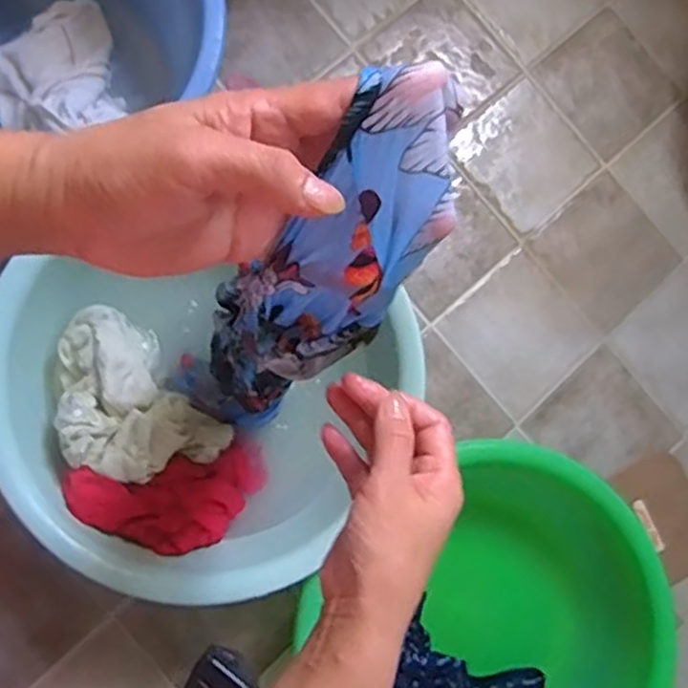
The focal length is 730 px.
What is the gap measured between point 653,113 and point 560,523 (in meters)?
0.529

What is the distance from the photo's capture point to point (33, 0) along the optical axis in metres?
0.809

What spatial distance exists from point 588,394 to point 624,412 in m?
0.048

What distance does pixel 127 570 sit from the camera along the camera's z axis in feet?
2.061

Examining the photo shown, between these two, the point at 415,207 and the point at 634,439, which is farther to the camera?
the point at 634,439

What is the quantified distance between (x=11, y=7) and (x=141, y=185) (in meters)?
0.693

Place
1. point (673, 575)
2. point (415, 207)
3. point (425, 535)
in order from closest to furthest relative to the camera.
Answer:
point (415, 207)
point (425, 535)
point (673, 575)

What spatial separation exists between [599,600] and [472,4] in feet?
2.297

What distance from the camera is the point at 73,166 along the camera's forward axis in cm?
26.4

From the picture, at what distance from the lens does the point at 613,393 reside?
851mm

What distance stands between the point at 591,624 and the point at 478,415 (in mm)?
242

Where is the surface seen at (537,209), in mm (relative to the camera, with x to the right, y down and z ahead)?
(232, -161, 873)

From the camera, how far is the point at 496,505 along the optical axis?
749 mm

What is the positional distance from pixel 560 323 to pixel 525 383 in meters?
0.086

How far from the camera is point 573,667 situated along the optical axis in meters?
0.733

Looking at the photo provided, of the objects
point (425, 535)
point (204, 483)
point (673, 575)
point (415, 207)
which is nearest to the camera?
point (415, 207)

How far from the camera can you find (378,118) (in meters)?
0.289

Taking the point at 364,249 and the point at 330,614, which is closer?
the point at 364,249

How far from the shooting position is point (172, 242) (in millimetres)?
297

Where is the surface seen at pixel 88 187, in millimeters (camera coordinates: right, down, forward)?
(-92, -57, 264)

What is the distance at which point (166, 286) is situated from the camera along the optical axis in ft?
2.436

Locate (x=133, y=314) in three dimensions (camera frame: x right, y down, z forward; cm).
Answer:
(-21.3, -2.9, 73.7)

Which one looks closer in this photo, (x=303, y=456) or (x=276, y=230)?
(x=276, y=230)
